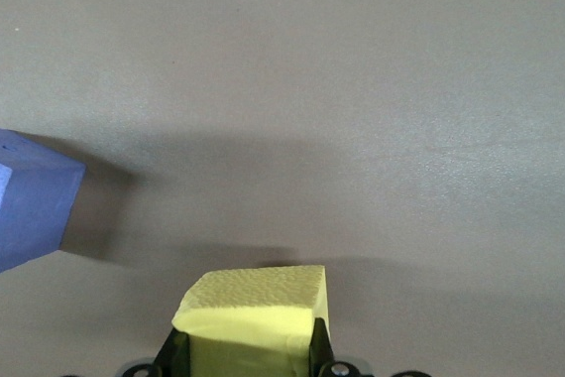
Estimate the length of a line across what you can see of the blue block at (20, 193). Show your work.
Actual size ~ 7.6 cm
Opposite edges: (20, 136), (20, 264)
Apparent size = 264 - 136 = 128 px
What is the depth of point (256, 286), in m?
0.16
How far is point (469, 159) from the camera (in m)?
0.21
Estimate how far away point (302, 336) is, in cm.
13.3
